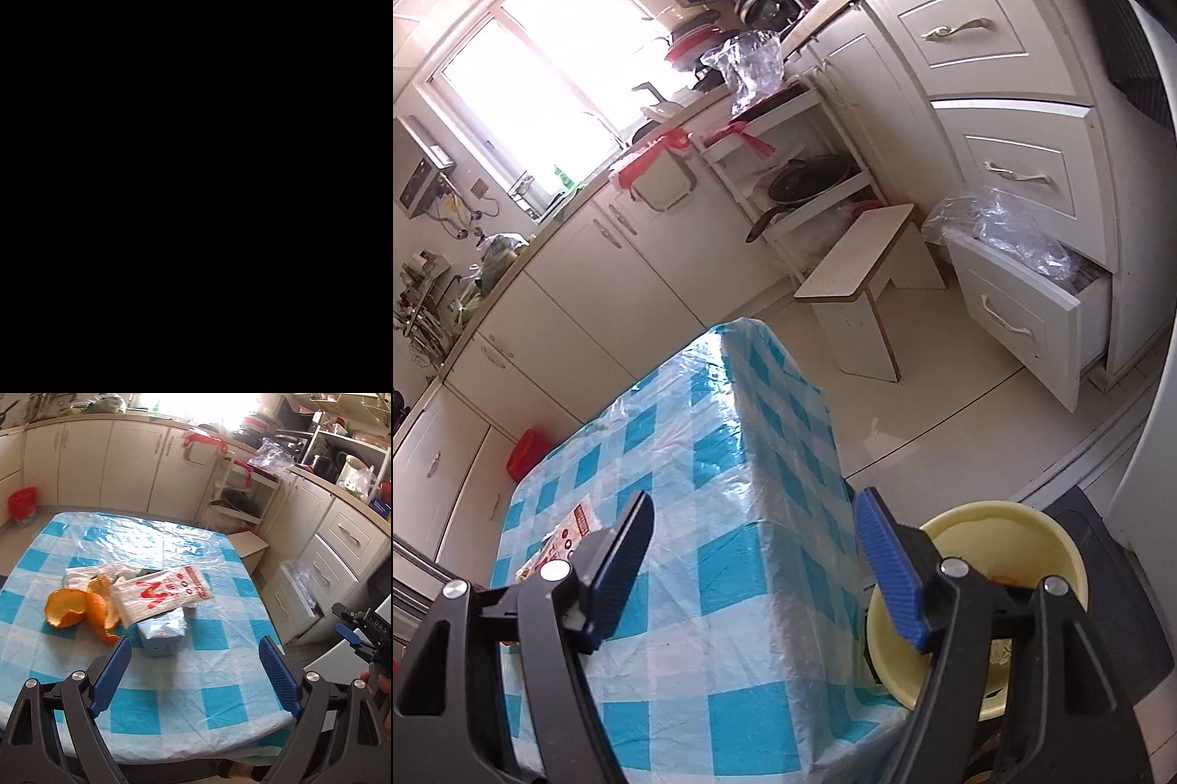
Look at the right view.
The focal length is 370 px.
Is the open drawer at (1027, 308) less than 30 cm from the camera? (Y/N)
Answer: N.
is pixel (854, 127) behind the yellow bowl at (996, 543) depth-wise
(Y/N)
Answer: Y.
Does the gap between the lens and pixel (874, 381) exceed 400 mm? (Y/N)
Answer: Y.
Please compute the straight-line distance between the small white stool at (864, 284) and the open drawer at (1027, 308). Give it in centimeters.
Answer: 32.3 cm.
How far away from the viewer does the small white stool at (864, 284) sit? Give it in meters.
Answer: 0.694 m.
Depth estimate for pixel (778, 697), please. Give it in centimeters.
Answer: 14.8 cm.
